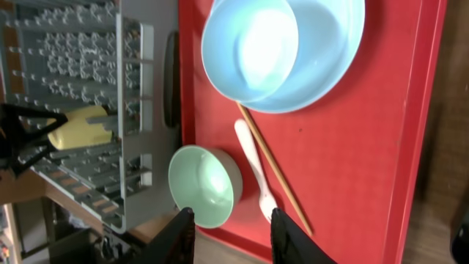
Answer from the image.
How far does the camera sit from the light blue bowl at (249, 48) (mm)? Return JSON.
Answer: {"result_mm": 301}
